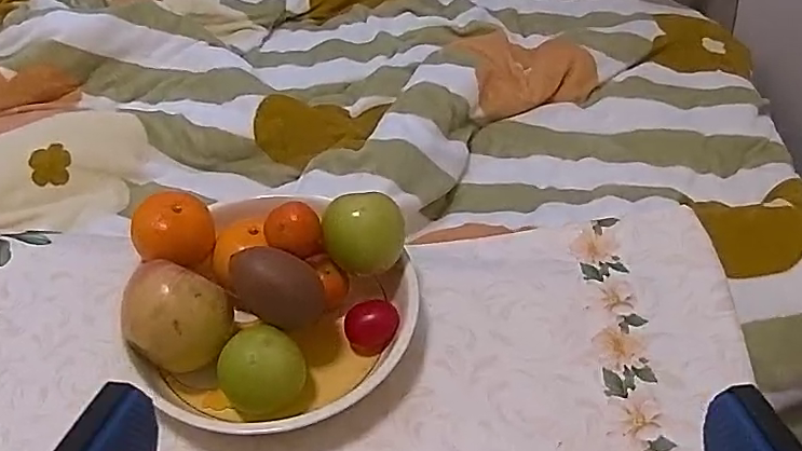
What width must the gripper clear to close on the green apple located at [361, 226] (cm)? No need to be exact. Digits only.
5

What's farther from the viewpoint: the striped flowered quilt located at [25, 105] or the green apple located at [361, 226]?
striped flowered quilt

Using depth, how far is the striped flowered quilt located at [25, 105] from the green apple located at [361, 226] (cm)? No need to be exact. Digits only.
80

